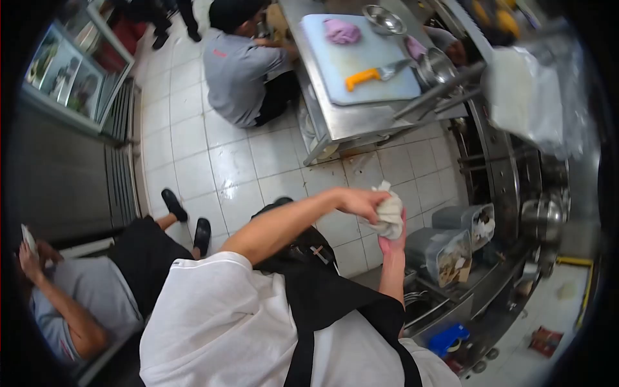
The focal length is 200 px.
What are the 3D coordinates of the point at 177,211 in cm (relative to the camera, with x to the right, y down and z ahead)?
(-93.1, 16.9, 115.9)

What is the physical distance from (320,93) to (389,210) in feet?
1.242

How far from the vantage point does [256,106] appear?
4.296 ft

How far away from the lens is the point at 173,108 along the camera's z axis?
1231mm

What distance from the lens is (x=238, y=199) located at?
1285mm

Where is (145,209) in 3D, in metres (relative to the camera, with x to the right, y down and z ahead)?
(-1.285, 0.170, 1.139)

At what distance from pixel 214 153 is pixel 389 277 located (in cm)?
131.6

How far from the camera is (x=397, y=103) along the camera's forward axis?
0.573 m

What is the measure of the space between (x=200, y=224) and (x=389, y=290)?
124.8 centimetres

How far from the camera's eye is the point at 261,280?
38.1 centimetres

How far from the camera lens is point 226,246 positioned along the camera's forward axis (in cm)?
31.7

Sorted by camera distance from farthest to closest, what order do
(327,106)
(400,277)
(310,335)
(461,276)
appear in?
(461,276) > (327,106) > (400,277) > (310,335)

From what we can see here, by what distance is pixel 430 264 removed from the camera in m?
1.021

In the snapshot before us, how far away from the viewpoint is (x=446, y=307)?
0.999 meters

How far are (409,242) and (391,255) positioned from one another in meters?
1.145

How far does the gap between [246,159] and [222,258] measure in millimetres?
1146

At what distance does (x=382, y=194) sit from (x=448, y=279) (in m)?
1.111

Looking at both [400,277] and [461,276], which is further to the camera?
[461,276]

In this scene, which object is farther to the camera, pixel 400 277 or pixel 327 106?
pixel 327 106

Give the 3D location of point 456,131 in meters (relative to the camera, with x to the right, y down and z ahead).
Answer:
(1.388, -0.530, 1.470)

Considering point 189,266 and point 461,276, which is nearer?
point 189,266

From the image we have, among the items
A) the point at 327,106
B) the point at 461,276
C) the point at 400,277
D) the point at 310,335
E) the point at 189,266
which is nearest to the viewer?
the point at 310,335

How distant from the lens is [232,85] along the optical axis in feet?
4.280
